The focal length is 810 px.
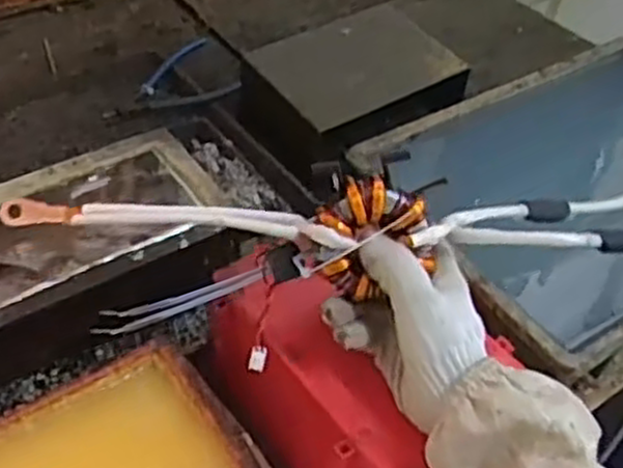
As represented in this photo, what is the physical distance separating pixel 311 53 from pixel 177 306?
0.421 metres

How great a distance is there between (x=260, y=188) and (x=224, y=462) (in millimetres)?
252

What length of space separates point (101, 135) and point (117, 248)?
0.837 ft

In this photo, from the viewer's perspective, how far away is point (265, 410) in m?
0.580

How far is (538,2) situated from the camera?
151.3 cm

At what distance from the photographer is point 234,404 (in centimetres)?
60.8

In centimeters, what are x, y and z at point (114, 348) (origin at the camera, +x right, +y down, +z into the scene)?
(-16.2, 9.3, 65.9)

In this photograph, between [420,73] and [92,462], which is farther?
[420,73]

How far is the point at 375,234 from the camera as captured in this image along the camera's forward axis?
0.507 meters

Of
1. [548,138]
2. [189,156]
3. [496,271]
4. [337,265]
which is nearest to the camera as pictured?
[337,265]

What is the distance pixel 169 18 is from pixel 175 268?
1.655ft

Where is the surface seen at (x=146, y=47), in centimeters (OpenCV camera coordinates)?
(-20.5, -23.2, 99.3)

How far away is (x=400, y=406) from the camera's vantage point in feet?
1.661

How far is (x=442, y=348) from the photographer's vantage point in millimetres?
477

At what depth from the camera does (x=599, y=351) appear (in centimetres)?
63.1

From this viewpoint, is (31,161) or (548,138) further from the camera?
(548,138)

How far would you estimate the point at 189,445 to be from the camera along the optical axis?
0.538m

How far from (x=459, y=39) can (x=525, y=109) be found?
0.648 ft

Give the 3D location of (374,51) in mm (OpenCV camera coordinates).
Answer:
(67, -195, 861)

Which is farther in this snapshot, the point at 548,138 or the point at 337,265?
the point at 548,138

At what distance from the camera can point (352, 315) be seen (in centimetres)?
51.7

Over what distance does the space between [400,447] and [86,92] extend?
56.5 centimetres

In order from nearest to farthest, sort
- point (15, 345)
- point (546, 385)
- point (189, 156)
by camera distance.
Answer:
point (546, 385) < point (15, 345) < point (189, 156)
